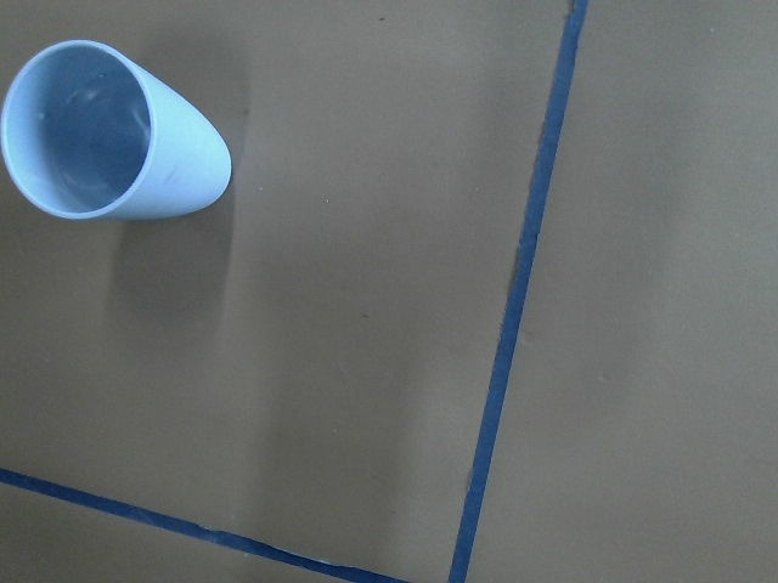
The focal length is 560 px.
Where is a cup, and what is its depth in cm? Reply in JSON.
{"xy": [103, 142], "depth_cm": 31.0}
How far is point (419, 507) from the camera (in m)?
0.34
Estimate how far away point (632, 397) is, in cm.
32.2
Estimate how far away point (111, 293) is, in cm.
36.6
